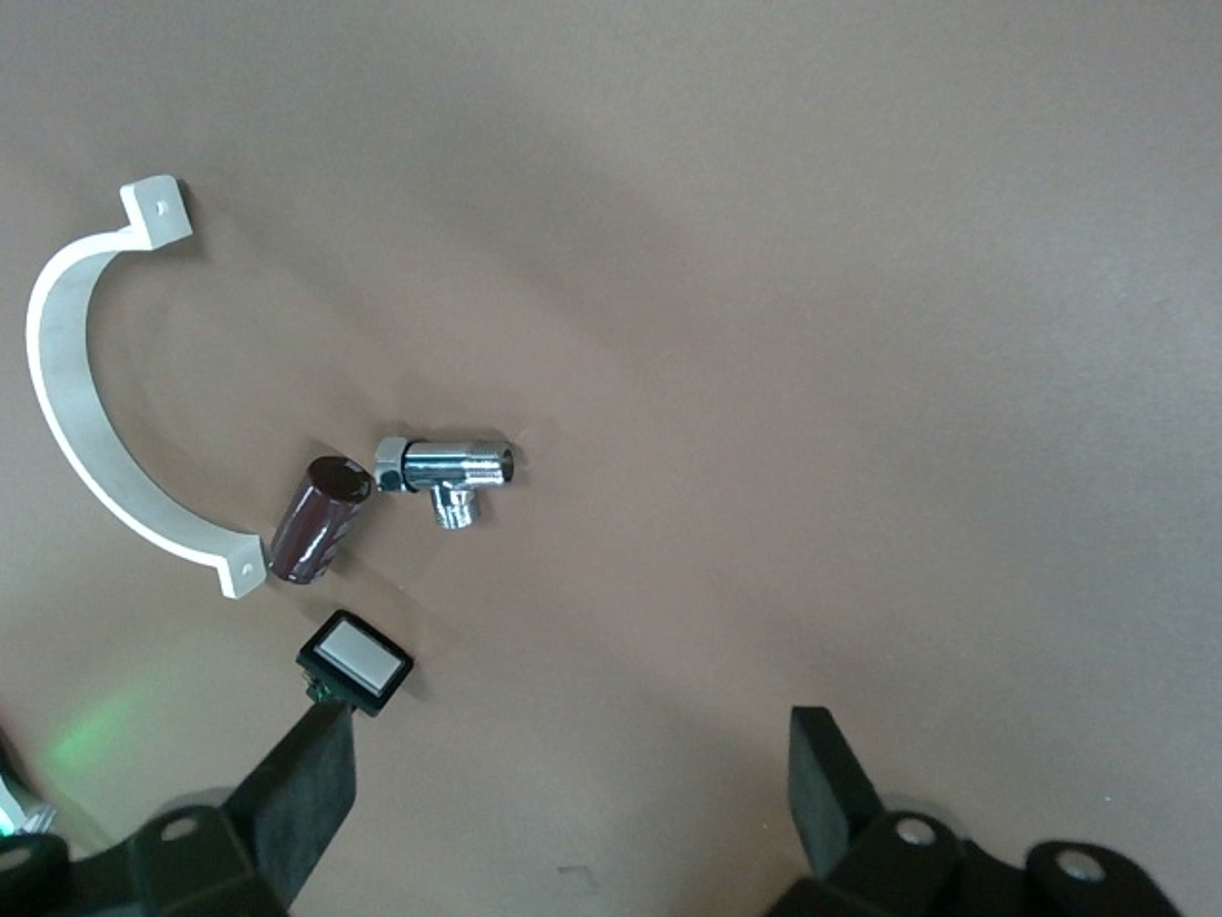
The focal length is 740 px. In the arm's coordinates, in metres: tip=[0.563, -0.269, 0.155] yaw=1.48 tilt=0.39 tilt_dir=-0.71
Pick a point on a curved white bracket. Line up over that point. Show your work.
Curved white bracket: pixel (77, 411)
Spot straight below the gripper: (680, 468)
Error right in the image ≈ -0.300 m
Error up in the image ≈ 0.010 m
Image right, in the arm's axes = (cos(yaw), sin(yaw)) = (cos(1.48), sin(1.48)) = (0.091, 0.996)
Image up, in the arm's axes = (-sin(yaw), cos(yaw)) = (-0.996, 0.091)
Move = error right * image right + error up * image up = -0.300 * (0.091, 0.996) + 0.010 * (-0.996, 0.091) = (-0.037, -0.298) m
Goal = tip + move = (0.563, -0.269) + (-0.037, -0.298) = (0.526, -0.567) m
Length of the move = sqrt((-0.037)^2 + (-0.298)^2) = 0.300 m
Already lined up (within 0.02 m)? 0.300 >= 0.02, so no
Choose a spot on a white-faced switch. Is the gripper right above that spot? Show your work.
White-faced switch: pixel (356, 661)
Spot straight below the gripper: (680, 468)
Error right in the image ≈ -0.161 m
Error up in the image ≈ -0.112 m
Image right, in the arm's axes = (cos(yaw), sin(yaw)) = (cos(1.48), sin(1.48)) = (0.091, 0.996)
Image up, in the arm's axes = (-sin(yaw), cos(yaw)) = (-0.996, 0.091)
Move = error right * image right + error up * image up = -0.161 * (0.091, 0.996) + (-0.112) * (-0.996, 0.091) = (0.097, -0.171) m
Goal = tip + move = (0.563, -0.269) + (0.097, -0.171) = (0.660, -0.440) m
Length of the move = sqrt(0.097^2 + (-0.171)^2) = 0.197 m
Lined up (within 0.02 m)? 0.197 >= 0.02, so no
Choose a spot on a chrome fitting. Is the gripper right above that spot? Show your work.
Chrome fitting: pixel (449, 469)
Spot straight below the gripper: (680, 468)
Error right in the image ≈ -0.095 m
Error up in the image ≈ 0.000 m
Image right, in the arm's axes = (cos(yaw), sin(yaw)) = (cos(1.48), sin(1.48)) = (0.091, 0.996)
Image up, in the arm's axes = (-sin(yaw), cos(yaw)) = (-0.996, 0.091)
Move = error right * image right + error up * image up = -0.095 * (0.091, 0.996) + 0.000 * (-0.996, 0.091) = (-0.009, -0.095) m
Goal = tip + move = (0.563, -0.269) + (-0.009, -0.095) = (0.554, -0.364) m
Length of the move = sqrt((-0.009)^2 + (-0.095)^2) = 0.095 m
Lined up (within 0.02 m)? 0.095 >= 0.02, so no
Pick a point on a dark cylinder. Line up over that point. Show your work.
Dark cylinder: pixel (316, 516)
Spot straight below the gripper: (680, 468)
Error right in the image ≈ -0.161 m
Error up in the image ≈ -0.027 m
Image right, in the arm's axes = (cos(yaw), sin(yaw)) = (cos(1.48), sin(1.48)) = (0.091, 0.996)
Image up, in the arm's axes = (-sin(yaw), cos(yaw)) = (-0.996, 0.091)
Move = error right * image right + error up * image up = -0.161 * (0.091, 0.996) + (-0.027) * (-0.996, 0.091) = (0.012, -0.163) m
Goal = tip + move = (0.563, -0.269) + (0.012, -0.163) = (0.575, -0.432) m
Length of the move = sqrt(0.012^2 + (-0.163)^2) = 0.163 m
Already lined up (within 0.02 m)? 0.163 >= 0.02, so no
